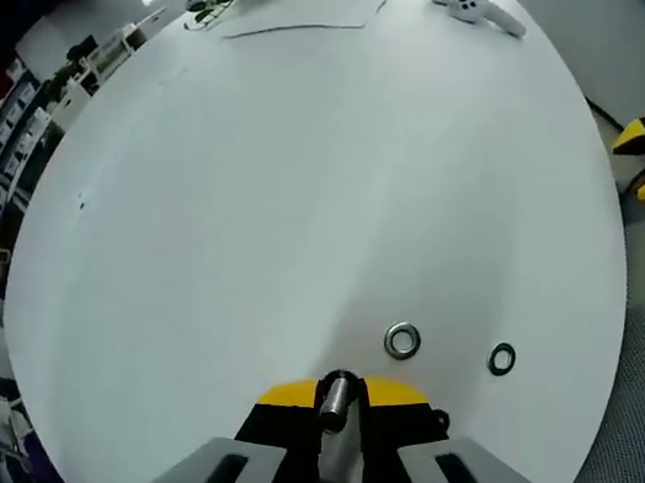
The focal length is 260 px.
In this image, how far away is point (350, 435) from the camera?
0.369ft

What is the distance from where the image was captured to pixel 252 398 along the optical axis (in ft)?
0.421

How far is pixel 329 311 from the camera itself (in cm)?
13.9

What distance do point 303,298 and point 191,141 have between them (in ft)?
0.618

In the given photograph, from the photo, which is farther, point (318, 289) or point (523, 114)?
point (523, 114)

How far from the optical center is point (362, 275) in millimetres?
143

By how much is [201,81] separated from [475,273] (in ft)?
1.188

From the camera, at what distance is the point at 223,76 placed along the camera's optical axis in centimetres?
25.5

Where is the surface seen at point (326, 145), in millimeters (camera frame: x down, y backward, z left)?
(-70, -181, -3)

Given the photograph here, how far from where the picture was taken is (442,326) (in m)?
0.125

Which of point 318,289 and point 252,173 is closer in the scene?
point 318,289

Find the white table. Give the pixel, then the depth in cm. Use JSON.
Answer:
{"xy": [297, 187], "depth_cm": 17.2}

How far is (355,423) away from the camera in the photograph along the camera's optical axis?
0.115 metres

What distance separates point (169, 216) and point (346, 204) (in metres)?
0.143

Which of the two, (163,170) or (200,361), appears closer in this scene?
(200,361)

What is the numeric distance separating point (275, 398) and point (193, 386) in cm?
9.6

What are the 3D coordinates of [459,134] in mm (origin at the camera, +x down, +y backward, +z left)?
(-85, -168, -103)

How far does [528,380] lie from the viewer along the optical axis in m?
0.101
